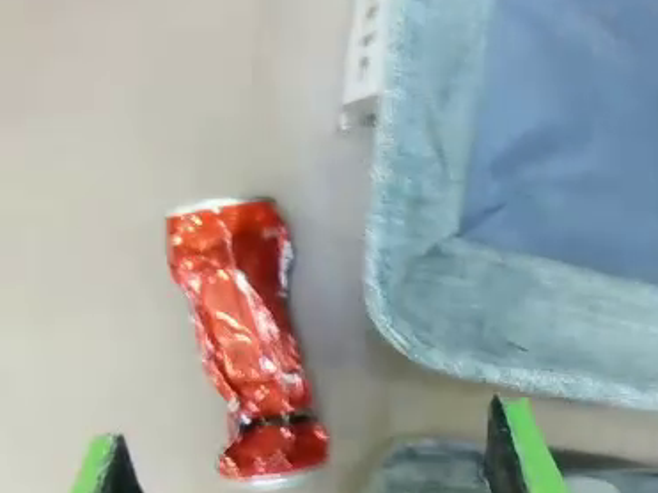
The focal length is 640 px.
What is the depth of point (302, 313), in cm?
30.8
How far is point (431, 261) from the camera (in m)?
0.274
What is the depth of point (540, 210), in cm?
27.7
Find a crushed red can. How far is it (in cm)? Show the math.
Position in the image: (249, 336)
Opposite edges: (219, 200), (274, 480)
Span in the image = √((274 - 219)² + (480 - 200)²) = 285 px
Real span ≈ 11.9 cm
Depth = focal length × real span / span in the image = 640 × 11.9 / 285 = 26.7 cm
